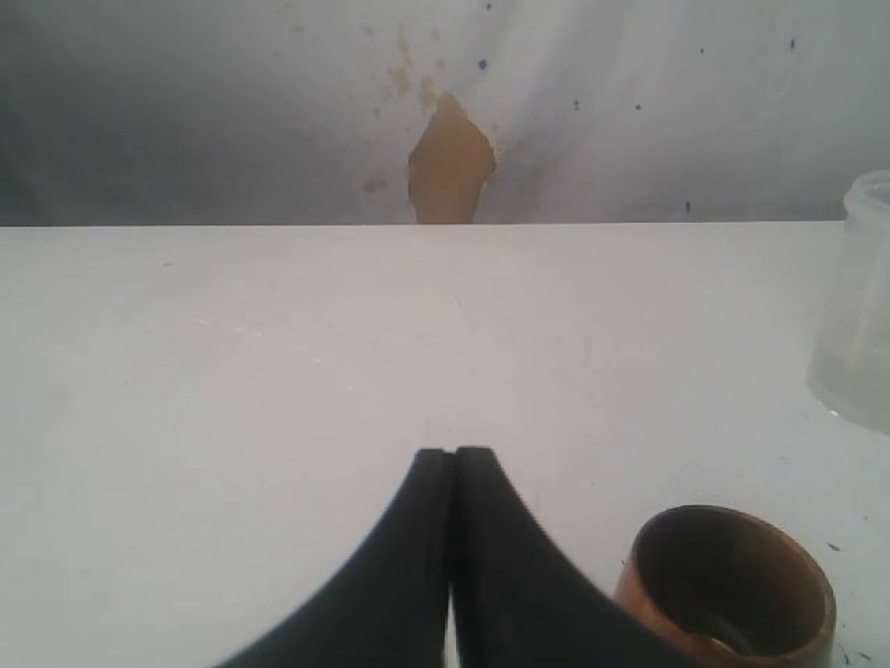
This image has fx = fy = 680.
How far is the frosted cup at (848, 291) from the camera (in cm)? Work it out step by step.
Real size ≈ 14.4 cm
Edges: (848, 192), (848, 419)
Apparent size = 419 − 192 = 227 px
Depth = focal length × real size / apparent size = 680 × 14.4 / 227 = 43.1 cm
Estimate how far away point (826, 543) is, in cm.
35.4
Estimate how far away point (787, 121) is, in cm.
79.7
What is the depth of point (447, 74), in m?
0.828
